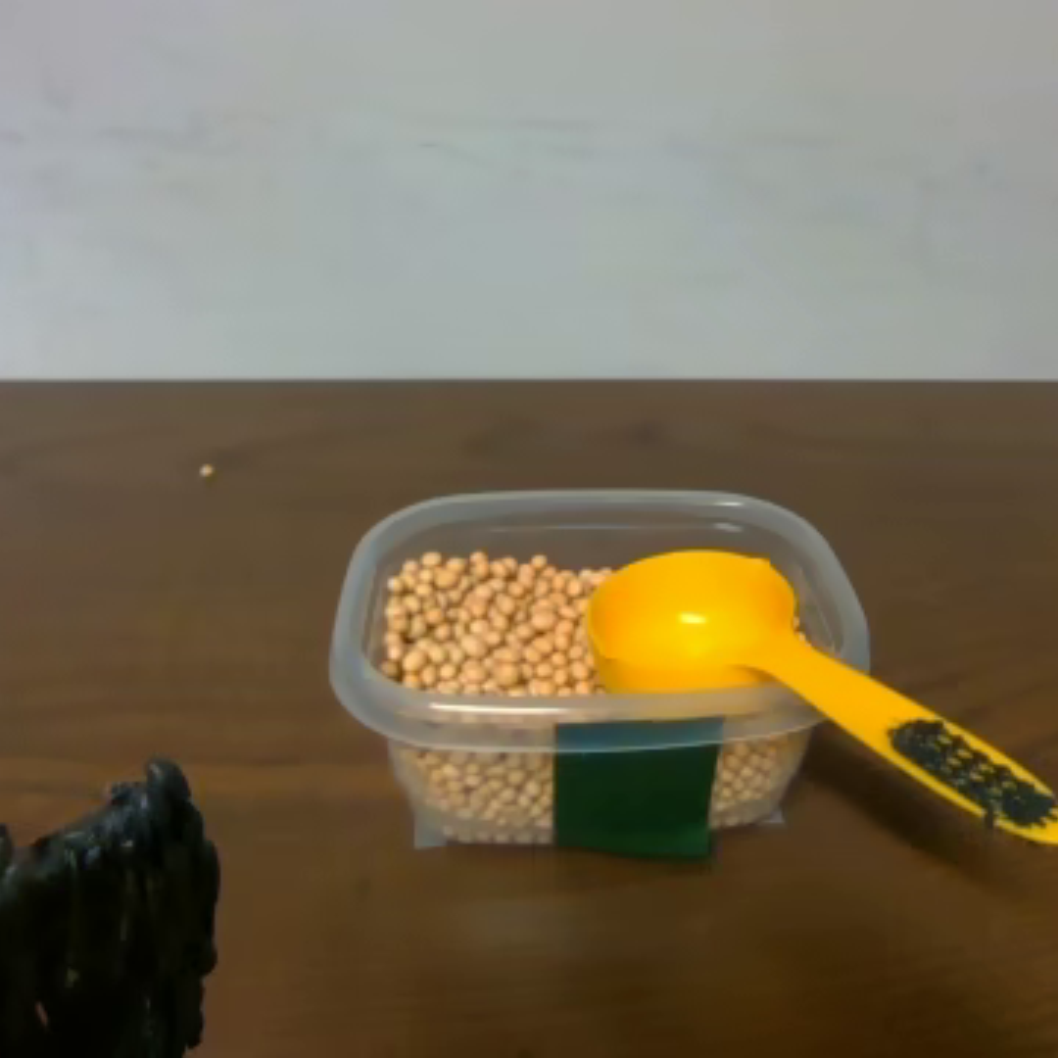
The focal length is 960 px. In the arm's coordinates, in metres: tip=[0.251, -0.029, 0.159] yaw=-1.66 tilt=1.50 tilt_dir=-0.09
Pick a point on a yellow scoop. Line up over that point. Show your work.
Yellow scoop: at (697, 621)
Where the gripper would land: below the image
Error right in the image ≈ 0.012 m
Error up in the image ≈ 0.174 m
Image right, in the arm's axes = (cos(yaw), sin(yaw)) = (cos(-1.66), sin(-1.66)) = (-0.089, -0.996)
Image up, in the arm's axes = (-sin(yaw), cos(yaw)) = (0.996, -0.089)
Move = error right * image right + error up * image up = 0.012 * (-0.089, -0.996) + 0.174 * (0.996, -0.089) = (0.172, -0.027) m
Goal = tip + move = (0.251, -0.029) + (0.172, -0.027) = (0.423, -0.056) m
Distance to move = sqrt(0.172^2 + (-0.027)^2) = 0.174 m
Lined up already (within 0.02 m)? 0.174 >= 0.02, so no
